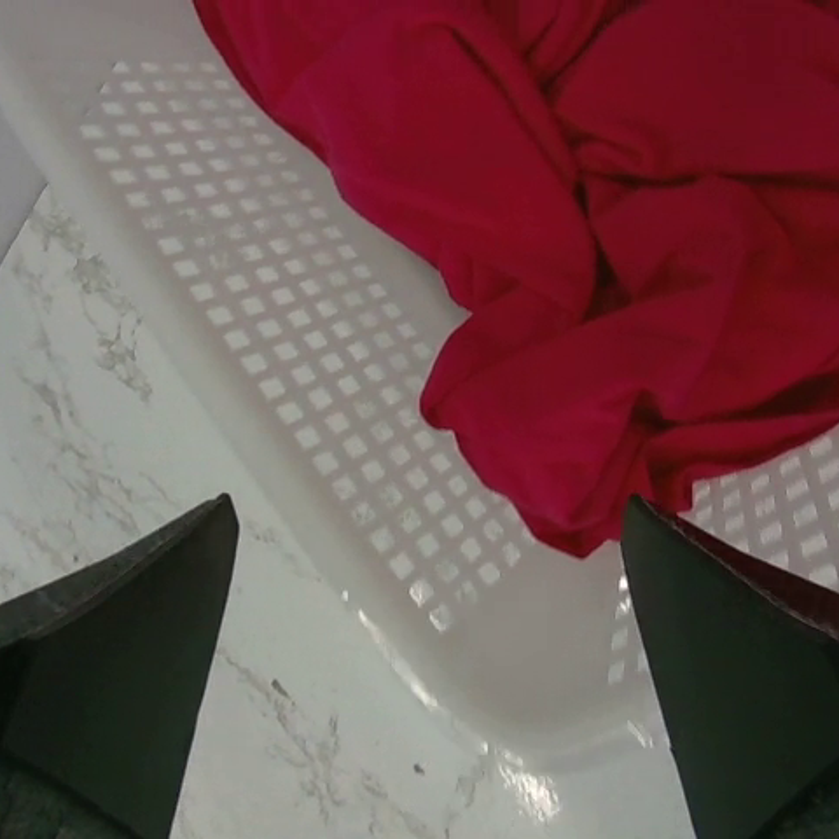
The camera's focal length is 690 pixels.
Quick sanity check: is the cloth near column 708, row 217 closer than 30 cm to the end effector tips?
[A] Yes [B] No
[A]

